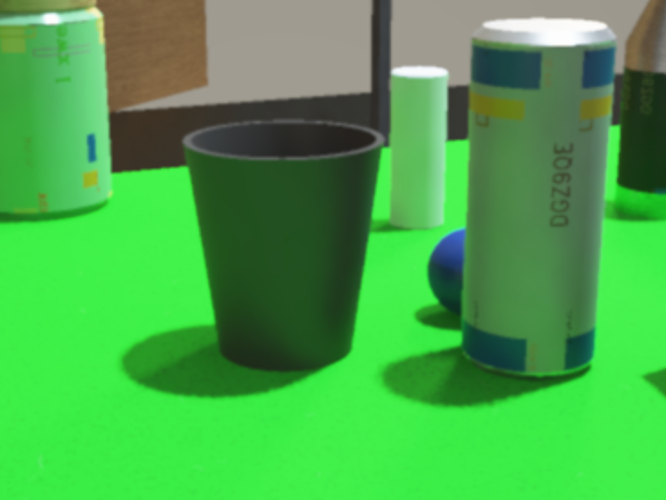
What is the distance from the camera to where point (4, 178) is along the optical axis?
2.232 feet

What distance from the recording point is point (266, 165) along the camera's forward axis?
0.434 metres

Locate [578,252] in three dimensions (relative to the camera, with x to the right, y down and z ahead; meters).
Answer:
(0.092, 0.001, 0.447)

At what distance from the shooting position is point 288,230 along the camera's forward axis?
0.445m

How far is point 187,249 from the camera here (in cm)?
63.5

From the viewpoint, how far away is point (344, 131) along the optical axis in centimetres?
49.8

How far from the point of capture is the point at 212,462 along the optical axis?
393 millimetres

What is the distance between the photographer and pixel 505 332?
45.5 centimetres

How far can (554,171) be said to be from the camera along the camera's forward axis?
0.434m

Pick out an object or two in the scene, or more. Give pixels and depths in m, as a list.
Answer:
- jar (33, 96): 0.667 m
- cup (285, 236): 0.445 m
- cylinder (417, 147): 0.657 m
